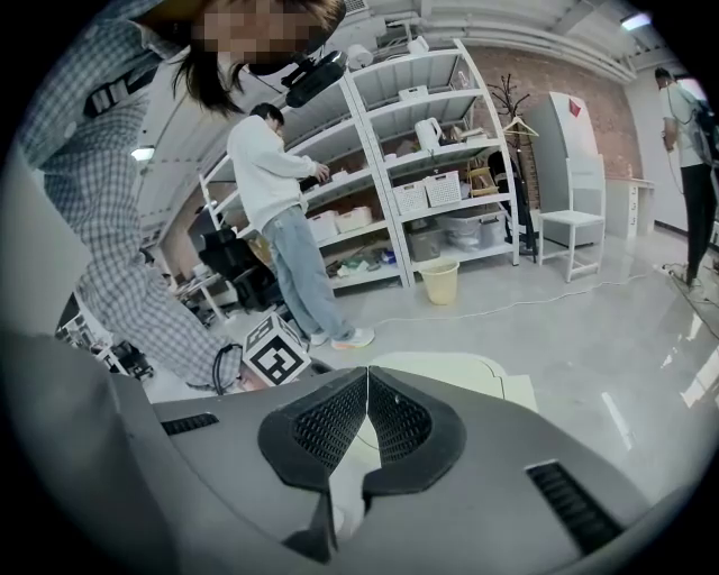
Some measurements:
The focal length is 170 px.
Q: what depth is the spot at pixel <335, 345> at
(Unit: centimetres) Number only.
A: 107.1
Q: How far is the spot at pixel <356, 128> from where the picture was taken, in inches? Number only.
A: 39.4
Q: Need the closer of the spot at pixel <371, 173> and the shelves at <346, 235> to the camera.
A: spot at pixel <371, 173>
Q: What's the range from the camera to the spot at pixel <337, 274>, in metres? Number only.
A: 1.795
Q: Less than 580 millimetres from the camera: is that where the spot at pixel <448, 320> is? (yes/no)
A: no
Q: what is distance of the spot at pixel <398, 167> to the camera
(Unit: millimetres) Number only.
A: 1227
